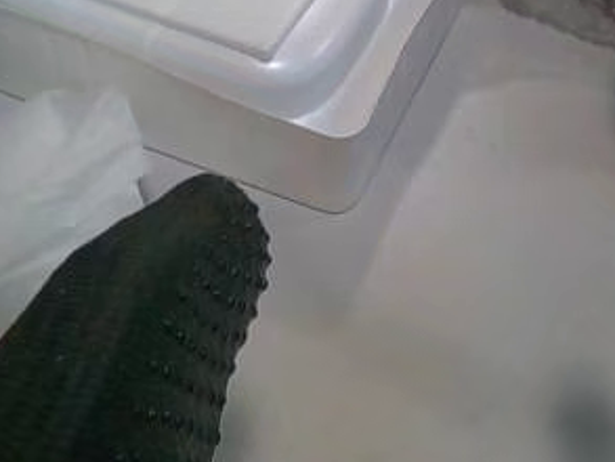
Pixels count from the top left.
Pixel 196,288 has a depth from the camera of 86 mm.
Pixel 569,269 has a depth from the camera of 204 mm.
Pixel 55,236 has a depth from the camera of 189 mm.
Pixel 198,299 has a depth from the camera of 85 mm.
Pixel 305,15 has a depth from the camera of 208 mm.
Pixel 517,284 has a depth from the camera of 202 mm.
